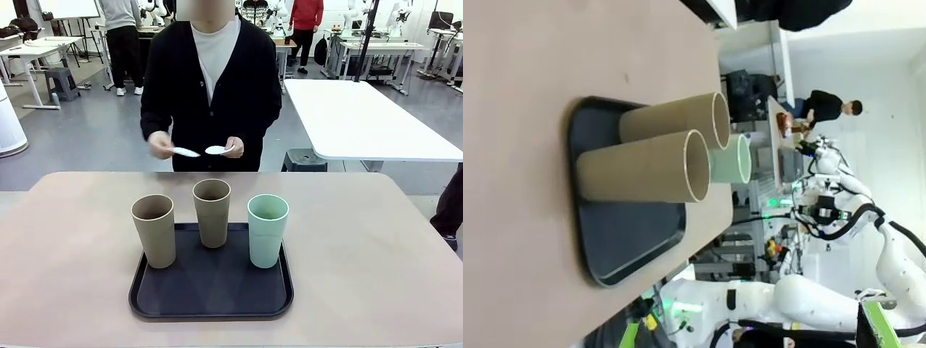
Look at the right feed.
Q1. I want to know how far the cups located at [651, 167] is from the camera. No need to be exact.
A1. 44 cm

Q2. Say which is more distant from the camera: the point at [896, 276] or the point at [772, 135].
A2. The point at [772, 135]

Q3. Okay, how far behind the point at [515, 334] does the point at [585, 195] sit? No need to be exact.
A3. 14 cm

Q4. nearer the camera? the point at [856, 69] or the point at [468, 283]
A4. The point at [468, 283]

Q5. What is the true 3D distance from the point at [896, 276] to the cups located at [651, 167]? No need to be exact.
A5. 83 cm

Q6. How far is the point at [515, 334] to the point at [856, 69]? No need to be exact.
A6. 559 cm

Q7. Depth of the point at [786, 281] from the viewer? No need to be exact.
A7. 92 cm

